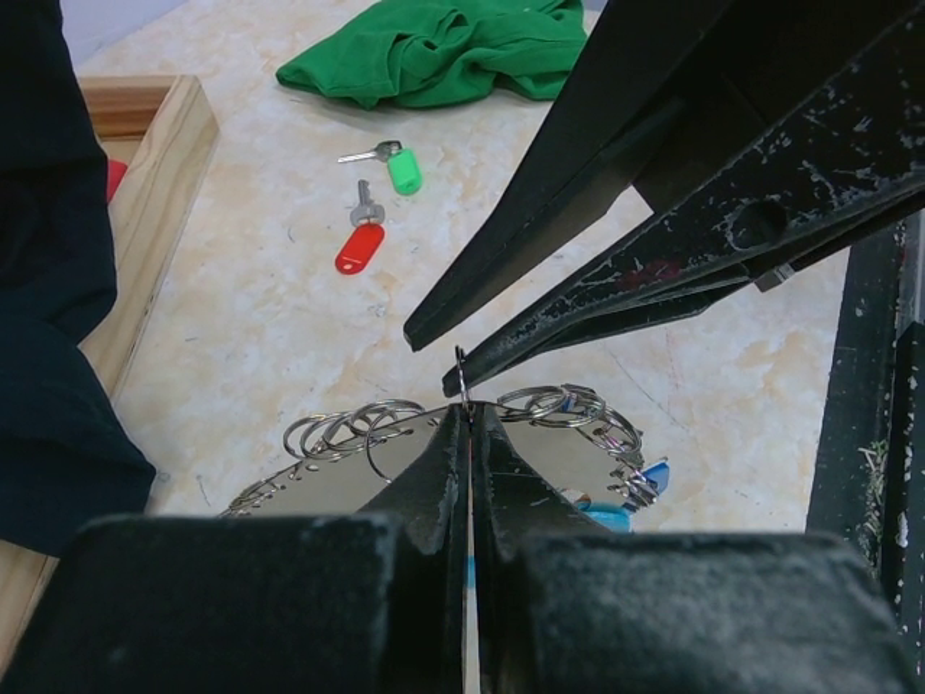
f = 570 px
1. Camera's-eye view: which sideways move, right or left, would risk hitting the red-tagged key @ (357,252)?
left
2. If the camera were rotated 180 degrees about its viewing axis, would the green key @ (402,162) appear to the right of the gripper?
yes
